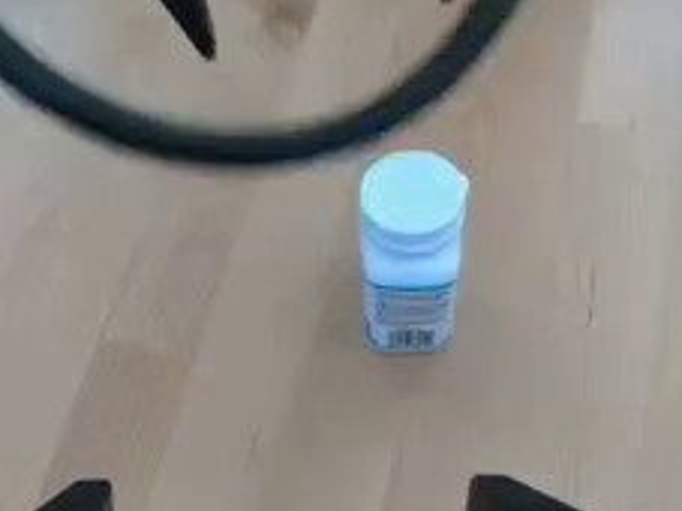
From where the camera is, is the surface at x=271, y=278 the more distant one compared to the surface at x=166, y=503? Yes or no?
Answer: Yes
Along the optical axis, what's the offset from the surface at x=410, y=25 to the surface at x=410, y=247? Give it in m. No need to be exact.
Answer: -0.17
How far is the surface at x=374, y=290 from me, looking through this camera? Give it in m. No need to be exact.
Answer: 0.39
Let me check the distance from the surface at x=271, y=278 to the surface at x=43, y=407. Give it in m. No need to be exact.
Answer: 0.12
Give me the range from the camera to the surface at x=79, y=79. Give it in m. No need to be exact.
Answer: 0.53
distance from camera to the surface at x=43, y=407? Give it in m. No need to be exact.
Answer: 0.42
